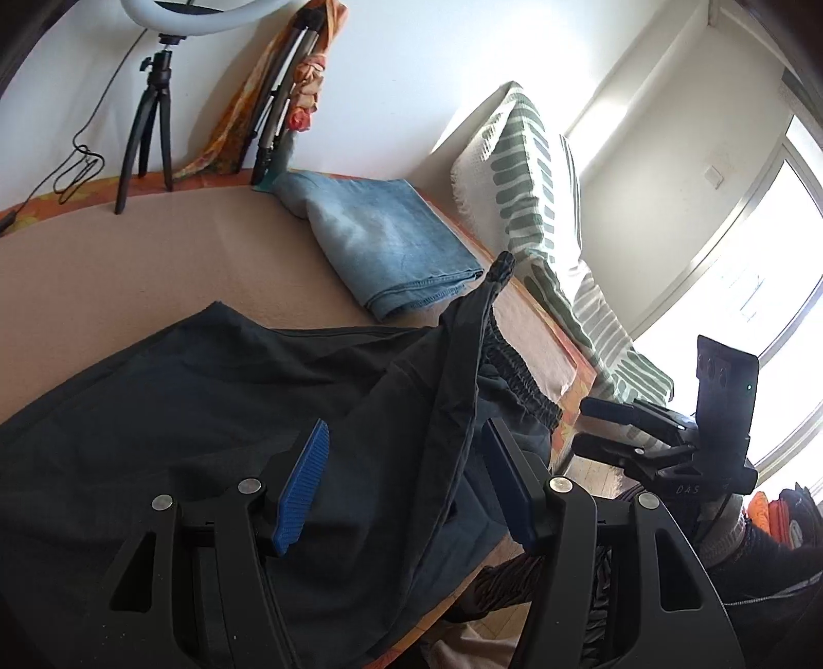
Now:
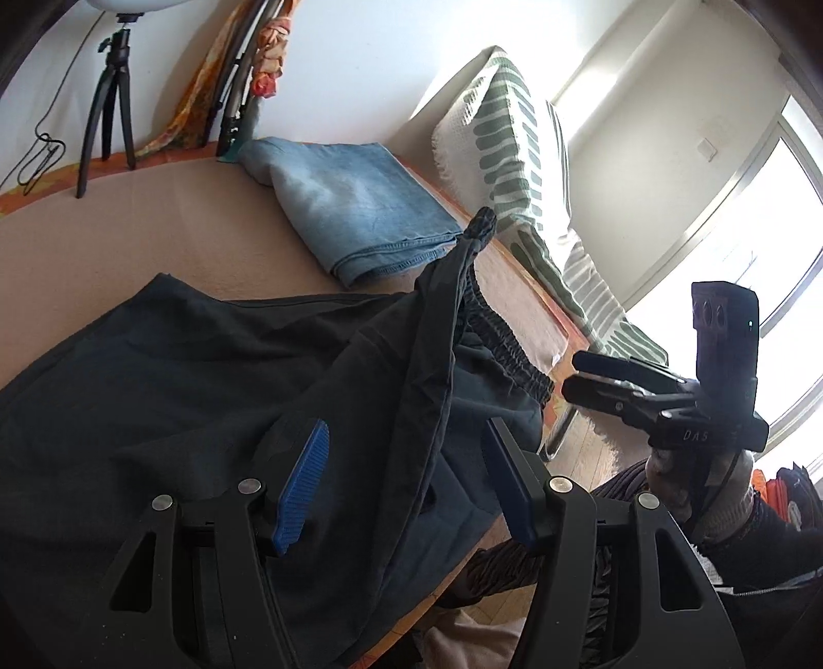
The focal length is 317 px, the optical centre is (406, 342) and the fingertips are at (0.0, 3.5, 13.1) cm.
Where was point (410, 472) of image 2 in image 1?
[439, 485]
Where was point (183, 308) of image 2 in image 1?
[236, 335]
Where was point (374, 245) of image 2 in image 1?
[404, 282]
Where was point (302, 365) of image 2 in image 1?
[341, 391]
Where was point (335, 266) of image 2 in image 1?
[369, 301]
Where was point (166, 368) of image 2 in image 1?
[222, 389]
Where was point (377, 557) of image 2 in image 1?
[408, 559]
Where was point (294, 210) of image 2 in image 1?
[330, 246]
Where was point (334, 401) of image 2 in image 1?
[371, 423]
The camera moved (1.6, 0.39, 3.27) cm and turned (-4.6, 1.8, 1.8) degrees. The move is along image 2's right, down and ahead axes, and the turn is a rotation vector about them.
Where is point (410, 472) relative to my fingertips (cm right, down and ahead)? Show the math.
In image 1: (439, 485)
Lens distortion: too large to triangulate
Depth by eye ≈ 16.5 cm
Right of the camera ≈ 0.3 cm
Down from the camera ≈ 7.2 cm
From the fingertips = (right, down, depth) − fingertips = (0.3, 7.2, 16.5) − (0.0, 3.5, 13.1) = (0.3, 3.7, 3.4) cm
Between the fingers? no
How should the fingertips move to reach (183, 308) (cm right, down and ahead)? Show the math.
In image 1: (236, 335)
Lens distortion: too large to triangulate
Depth by eye ≈ 17.1 cm
Right of the camera ≈ -14.8 cm
Down from the camera ≈ -2.2 cm
From the fingertips = (right, down, depth) − fingertips = (-14.8, -2.2, 17.1) − (0.0, 3.5, 13.1) = (-14.8, -5.7, 4.0) cm
Between the fingers? no
